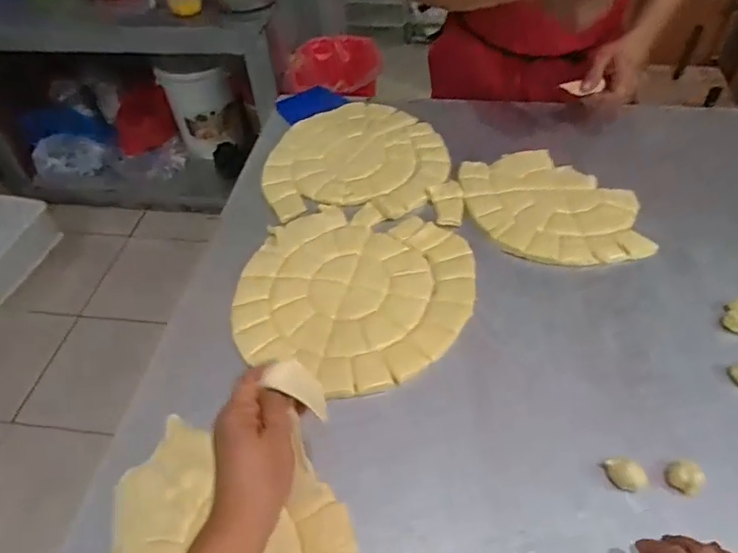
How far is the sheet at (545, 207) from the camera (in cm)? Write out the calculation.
Edges: (465, 207), (639, 207)
Physical size ≈ 25.9 cm
Size in pixels = 639 − 465 = 174 px
Focal length ≈ 530 px
Depth = focal length × physical size / size in pixels = 530 × 25.9 / 174 = 78.9 cm
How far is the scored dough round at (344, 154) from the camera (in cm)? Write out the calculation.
Edges: (263, 166), (450, 160)
Physical size ≈ 32.1 cm
Size in pixels = √((450 − 263)² + (166 − 160)²) = 187 px
Depth = focal length × physical size / size in pixels = 530 × 32.1 / 187 = 91.0 cm
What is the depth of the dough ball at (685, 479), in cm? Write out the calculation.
Edges: (664, 477), (705, 477)
Physical size ≈ 4.0 cm
Size in pixels = 705 − 664 = 41 px
Depth = focal length × physical size / size in pixels = 530 × 4.0 / 41 = 51.7 cm
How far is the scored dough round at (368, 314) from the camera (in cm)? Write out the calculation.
Edges: (232, 301), (475, 301)
Physical size ≈ 32.0 cm
Size in pixels = 475 − 232 = 243 px
Depth = focal length × physical size / size in pixels = 530 × 32.0 / 243 = 69.8 cm
